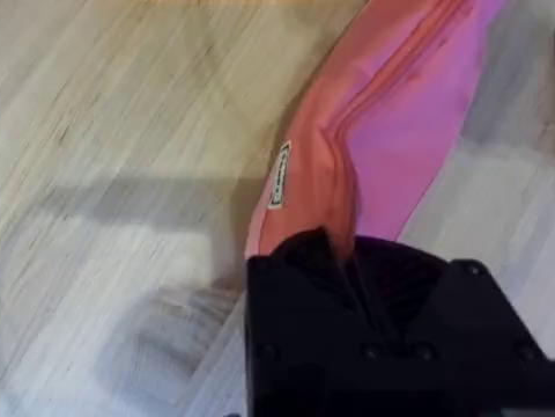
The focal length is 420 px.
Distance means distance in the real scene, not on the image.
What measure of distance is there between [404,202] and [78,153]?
0.20 m

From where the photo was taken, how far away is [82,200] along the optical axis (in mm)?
249

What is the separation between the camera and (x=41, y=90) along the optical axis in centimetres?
24.9

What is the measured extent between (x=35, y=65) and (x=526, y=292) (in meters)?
0.35

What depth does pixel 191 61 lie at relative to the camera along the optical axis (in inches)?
10.61

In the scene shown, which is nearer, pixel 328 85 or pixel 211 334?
pixel 328 85

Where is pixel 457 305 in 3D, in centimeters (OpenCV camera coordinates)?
(5.0, 2.7, 12.3)

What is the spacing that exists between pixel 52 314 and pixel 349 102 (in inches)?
8.13

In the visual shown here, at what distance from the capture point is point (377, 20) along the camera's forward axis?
0.22 meters

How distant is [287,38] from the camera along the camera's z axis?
0.931ft

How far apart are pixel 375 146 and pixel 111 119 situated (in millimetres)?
159

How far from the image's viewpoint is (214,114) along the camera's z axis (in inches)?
10.62

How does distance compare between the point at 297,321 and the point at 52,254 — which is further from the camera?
the point at 52,254

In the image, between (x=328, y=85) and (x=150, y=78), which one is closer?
(x=328, y=85)

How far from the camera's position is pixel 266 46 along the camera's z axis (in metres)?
0.28

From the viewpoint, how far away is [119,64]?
0.854ft

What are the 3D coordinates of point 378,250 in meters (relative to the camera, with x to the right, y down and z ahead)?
(0.037, 0.016, 0.161)

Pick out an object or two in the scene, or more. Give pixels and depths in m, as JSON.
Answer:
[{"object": "bag", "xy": [379, 127], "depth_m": 0.225}]
